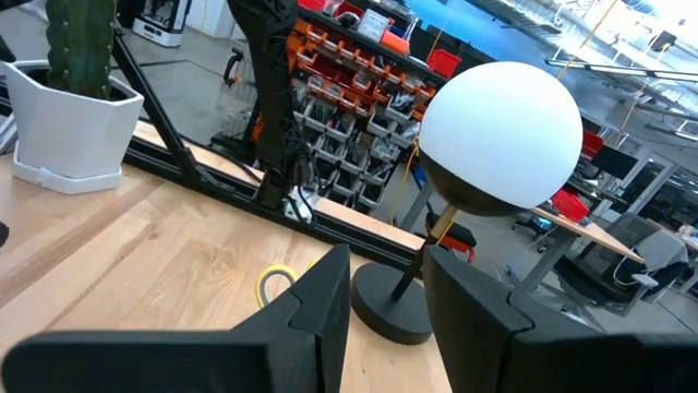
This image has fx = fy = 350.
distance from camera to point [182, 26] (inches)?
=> 182.5 in.
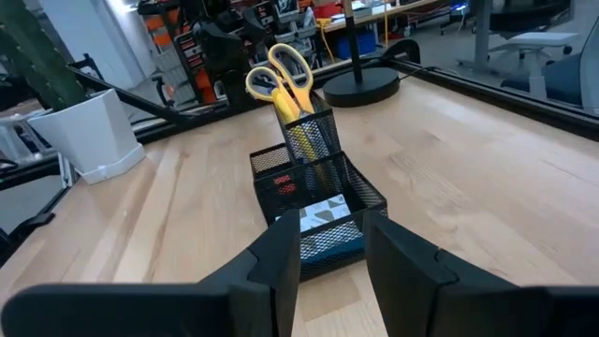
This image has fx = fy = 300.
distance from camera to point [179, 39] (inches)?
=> 92.0 in.
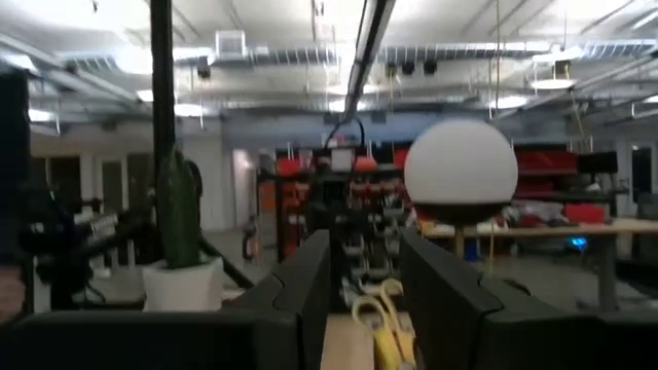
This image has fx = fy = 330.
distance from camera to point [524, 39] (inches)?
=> 151.3 in.
